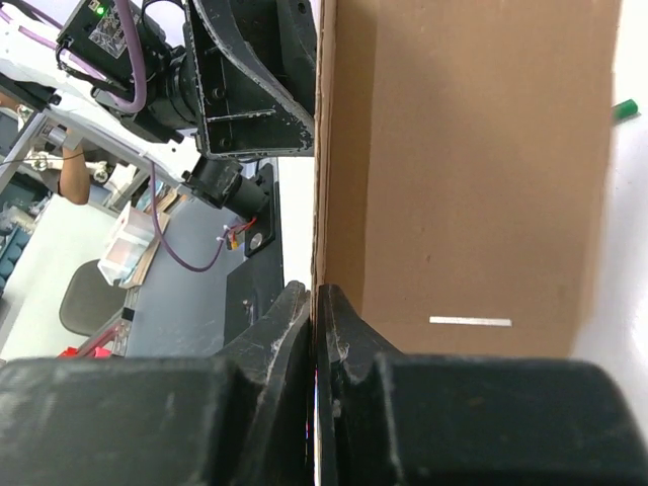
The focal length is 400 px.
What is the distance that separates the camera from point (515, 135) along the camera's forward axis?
7.17 inches

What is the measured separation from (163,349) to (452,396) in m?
0.792

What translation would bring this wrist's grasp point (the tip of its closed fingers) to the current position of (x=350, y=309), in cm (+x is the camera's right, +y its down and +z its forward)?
(1.1, 0.1, -3.9)

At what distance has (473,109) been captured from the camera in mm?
179

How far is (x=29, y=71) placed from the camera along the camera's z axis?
0.410 metres

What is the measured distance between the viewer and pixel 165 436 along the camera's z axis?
30 mm

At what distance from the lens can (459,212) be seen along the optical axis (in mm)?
183

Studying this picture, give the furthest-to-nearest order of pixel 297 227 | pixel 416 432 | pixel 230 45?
pixel 297 227 → pixel 230 45 → pixel 416 432

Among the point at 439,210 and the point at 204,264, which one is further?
the point at 204,264

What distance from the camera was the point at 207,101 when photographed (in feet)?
0.770

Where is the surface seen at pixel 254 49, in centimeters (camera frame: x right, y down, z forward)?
(-4.2, -12.0, 24.8)

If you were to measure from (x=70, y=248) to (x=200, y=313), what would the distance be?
2090 mm

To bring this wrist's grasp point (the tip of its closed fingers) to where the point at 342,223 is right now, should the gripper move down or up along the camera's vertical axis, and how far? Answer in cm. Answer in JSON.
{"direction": "up", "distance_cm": 2.6}

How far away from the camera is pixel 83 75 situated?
0.957ft

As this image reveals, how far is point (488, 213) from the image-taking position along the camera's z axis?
18.5 centimetres

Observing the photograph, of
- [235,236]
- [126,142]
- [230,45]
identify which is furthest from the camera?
[126,142]

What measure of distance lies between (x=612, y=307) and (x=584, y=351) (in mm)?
37

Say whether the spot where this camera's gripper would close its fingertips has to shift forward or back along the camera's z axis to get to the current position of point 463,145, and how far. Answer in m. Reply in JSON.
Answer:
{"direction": "forward", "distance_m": 0.031}

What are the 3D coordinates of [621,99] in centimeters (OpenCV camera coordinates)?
(25.6, -12.0, 33.5)

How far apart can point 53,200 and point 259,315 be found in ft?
8.393

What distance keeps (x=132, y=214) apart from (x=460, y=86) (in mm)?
962

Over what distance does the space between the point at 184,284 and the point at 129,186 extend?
2.878 ft

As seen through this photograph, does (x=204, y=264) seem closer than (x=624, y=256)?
No

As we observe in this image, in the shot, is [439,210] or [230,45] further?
[230,45]

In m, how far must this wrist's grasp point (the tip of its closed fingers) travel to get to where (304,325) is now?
0.051

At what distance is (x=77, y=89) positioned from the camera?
0.385 metres

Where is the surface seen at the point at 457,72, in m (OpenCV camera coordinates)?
(0.060, -0.074, 0.175)
